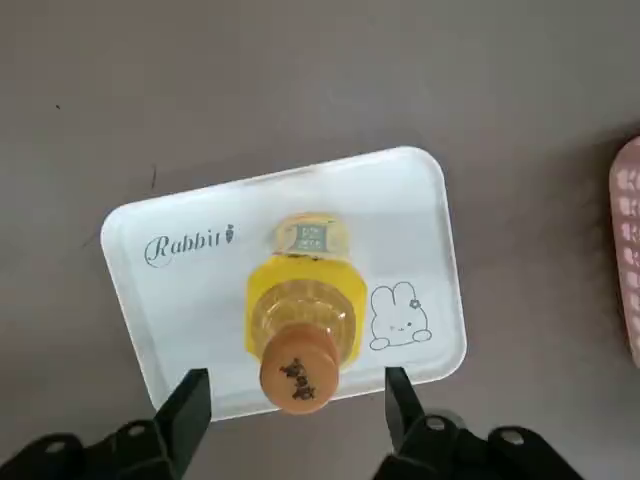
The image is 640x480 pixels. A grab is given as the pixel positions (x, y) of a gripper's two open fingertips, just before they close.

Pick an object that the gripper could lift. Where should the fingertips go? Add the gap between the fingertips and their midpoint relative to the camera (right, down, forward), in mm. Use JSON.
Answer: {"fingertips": [[265, 410], [343, 252]], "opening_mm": 81, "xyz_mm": [-8, 40, 168]}

